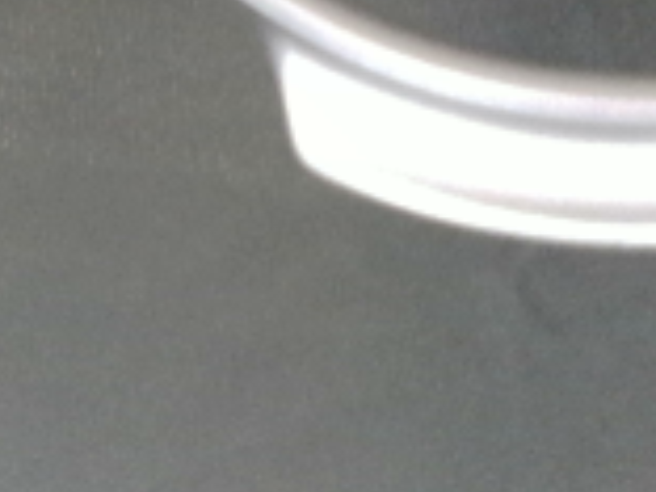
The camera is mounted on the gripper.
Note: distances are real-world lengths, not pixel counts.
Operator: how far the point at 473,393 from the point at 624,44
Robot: approximately 0.108 m
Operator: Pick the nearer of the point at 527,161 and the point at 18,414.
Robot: the point at 527,161
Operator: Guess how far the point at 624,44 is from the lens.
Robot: approximately 0.363 m
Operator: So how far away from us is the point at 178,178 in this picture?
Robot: approximately 0.365 m
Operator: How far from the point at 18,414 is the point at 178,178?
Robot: approximately 0.079 m
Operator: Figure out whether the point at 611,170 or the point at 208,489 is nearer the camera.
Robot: the point at 611,170
